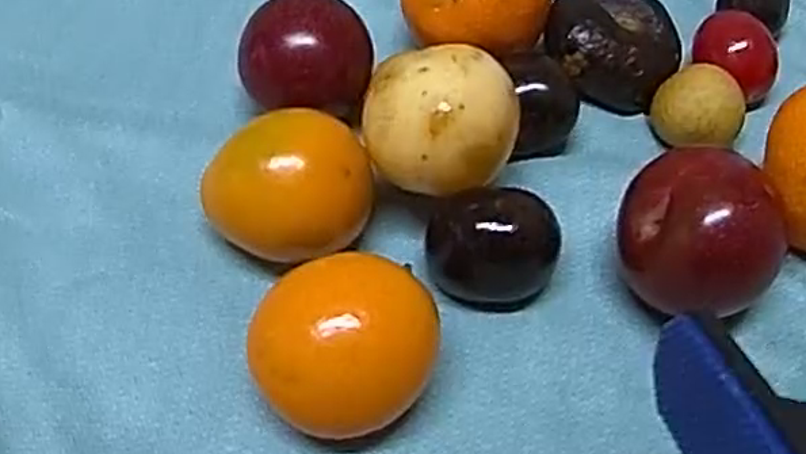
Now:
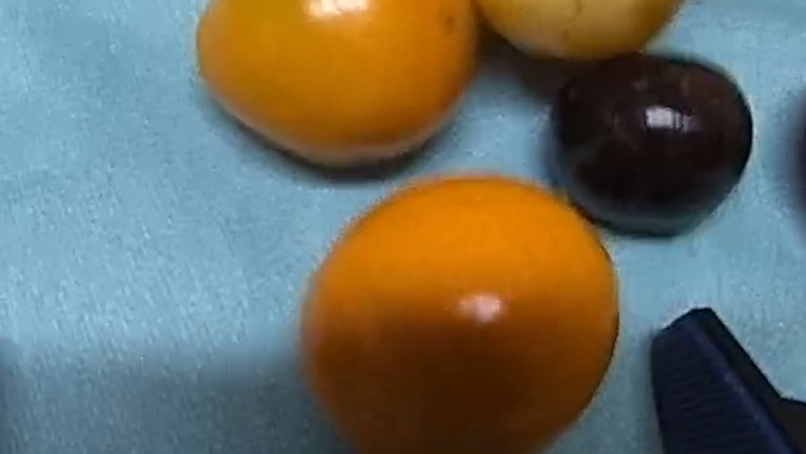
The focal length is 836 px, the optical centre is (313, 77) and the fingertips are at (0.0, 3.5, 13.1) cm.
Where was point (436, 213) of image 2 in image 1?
[314, 281]
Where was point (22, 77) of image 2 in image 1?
[89, 219]
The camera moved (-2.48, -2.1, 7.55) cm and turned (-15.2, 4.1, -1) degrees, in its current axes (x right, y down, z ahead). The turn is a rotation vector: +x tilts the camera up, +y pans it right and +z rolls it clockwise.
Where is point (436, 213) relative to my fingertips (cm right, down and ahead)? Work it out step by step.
In image 1: (314, 281)
Lens distortion: small
Corrected for the turn = (314, 281) rotated by (15.2, -4.1, 1) degrees = (253, 55)
Disparity in x = 253 - 436 = -183 px
Pixels from centre = 253 - 313 = -60 px
Depth = (focal length × move right - pixels from centre × move ahead) / disparity = (836 × (-2.48) - (-60) × 7.55) / (-183) = (-2073.28 - (-453)) / (-183) = -1620.28 / (-183) = 8.9 cm
Right of the camera = (x - centre x) × depth / focal length = (436 - 313) × 8.9 / 836 = 1.3 cm
Down from the camera = (y - centre y) × depth / focal length = (213 - 77) × 8.9 / 836 = 1.4 cm
Offset = (right, down, depth) - fingertips = (1.3, 1.4, 8.9) - (0.0, 3.5, 13.1) = (1.3, -2.1, -4.2) cm
Between the fingers? no
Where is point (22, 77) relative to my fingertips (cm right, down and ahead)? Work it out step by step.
In image 1: (89, 219)
Lens distortion: small
Corrected for the turn = (89, 219) rotated by (15.2, -4.1, 1) degrees = (25, -8)
Disparity in y = -8 - 77 = -85 px
Pixels from centre = -8 - 77 = -85 px
Depth = (focal length × move down - pixels from centre × move ahead) / disparity = (836 × (-2.1) - (-85) × 7.55) / (-85) = (-1755.6 - (-641.75)) / (-85) = -1113.85 / (-85) = 13.1 cm
Right of the camera ≈ -4.8 cm
Down from the camera ≈ 0.0 cm
Offset = (right, down, depth) - fingertips = (-4.8, 0.0, 13.1) - (0.0, 3.5, 13.1) = (-4.8, -3.5, 0.0) cm
Between the fingers? no
